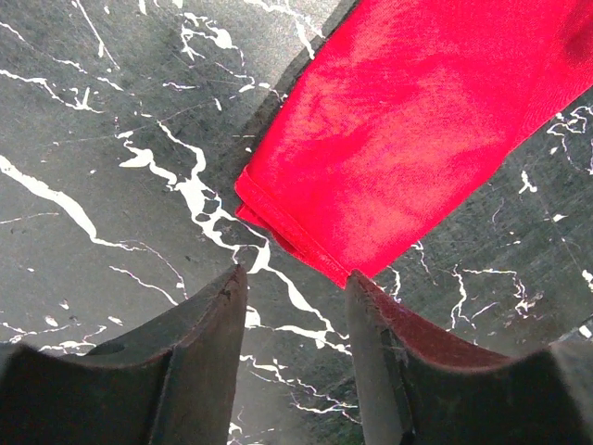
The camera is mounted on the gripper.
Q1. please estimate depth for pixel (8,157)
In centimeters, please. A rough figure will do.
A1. 15 cm

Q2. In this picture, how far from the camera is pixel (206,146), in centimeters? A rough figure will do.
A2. 16 cm

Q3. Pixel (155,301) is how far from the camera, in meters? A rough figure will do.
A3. 0.20 m

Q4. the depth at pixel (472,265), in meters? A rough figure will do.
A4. 0.22 m

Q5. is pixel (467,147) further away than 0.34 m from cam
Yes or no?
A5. No

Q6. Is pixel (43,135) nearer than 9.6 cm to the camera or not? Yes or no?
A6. No

